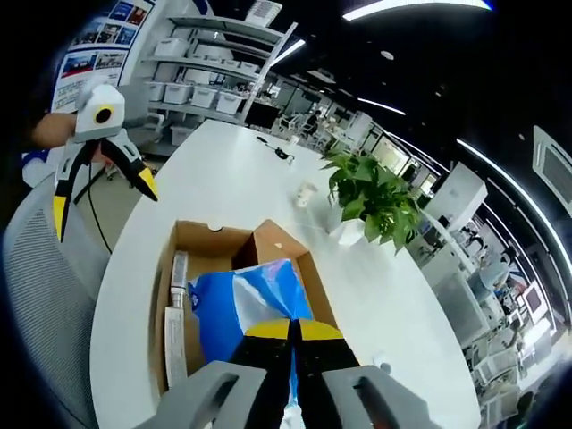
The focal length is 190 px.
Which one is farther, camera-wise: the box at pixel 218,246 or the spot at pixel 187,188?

Of the pair the box at pixel 218,246 and the spot at pixel 187,188, the one farther out is the spot at pixel 187,188.

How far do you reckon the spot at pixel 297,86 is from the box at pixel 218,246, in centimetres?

The box at pixel 218,246 lies at a distance from the spot at pixel 297,86 of about 680.8 cm.

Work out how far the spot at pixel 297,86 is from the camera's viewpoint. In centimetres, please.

The camera's distance to the spot at pixel 297,86 comes out to 504.0 cm.

